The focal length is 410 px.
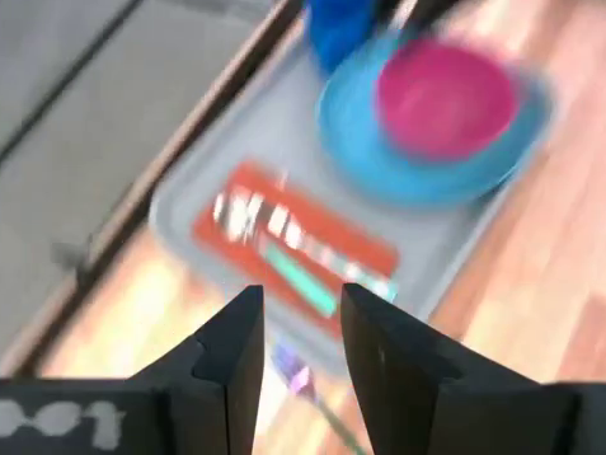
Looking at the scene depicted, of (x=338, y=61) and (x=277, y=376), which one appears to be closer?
(x=277, y=376)

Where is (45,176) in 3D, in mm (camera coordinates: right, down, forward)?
(-1101, -220, 1661)

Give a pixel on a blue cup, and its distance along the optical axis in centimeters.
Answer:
(342, 26), 52.8 centimeters

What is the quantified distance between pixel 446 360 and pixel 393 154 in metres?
0.486

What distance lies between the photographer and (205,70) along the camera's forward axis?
180.6 centimetres

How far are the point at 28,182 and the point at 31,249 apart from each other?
33.2cm

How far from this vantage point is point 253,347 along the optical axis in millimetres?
76

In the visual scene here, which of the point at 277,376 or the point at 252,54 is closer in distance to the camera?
the point at 277,376

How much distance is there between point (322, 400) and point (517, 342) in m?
0.210

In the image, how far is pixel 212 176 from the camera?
54.9 centimetres

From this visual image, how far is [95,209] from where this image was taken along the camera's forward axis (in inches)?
61.32

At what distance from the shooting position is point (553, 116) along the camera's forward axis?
538 millimetres

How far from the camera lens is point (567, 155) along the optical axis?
518mm

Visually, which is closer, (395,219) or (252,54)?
(395,219)

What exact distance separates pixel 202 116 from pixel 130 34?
5.839 feet

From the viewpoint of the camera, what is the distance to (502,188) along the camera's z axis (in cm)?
49.3

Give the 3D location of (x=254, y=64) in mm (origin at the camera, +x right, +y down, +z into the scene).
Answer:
(-74, -246, 617)

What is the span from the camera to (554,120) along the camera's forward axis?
21.16 inches
